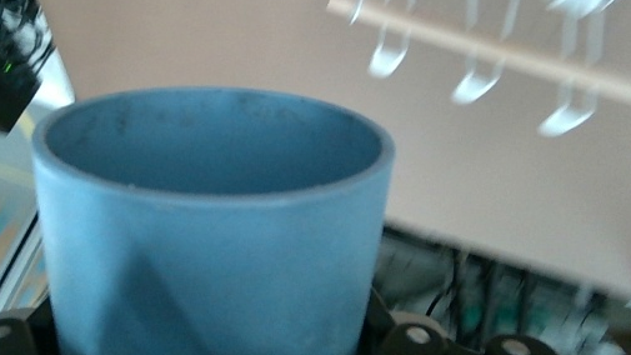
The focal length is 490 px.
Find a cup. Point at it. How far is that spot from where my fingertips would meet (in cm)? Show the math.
Where the fingertips would meet: pixel (219, 292), depth ≈ 16.4 cm
Cup: pixel (211, 215), depth ≈ 9.1 cm
Forward = object depth − fingertip depth = 9.1 − 16.4 = -7.3 cm
Right of the fingertips ≈ 0.3 cm
Down from the fingertips ≈ -4.2 cm
Straight-line distance = √(forward² + right² + down²) = √((-7.3)² + 0.3² + (-4.2)²) = 8.4 cm
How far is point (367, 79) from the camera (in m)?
0.62
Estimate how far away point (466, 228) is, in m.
0.88
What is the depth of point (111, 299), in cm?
9.9
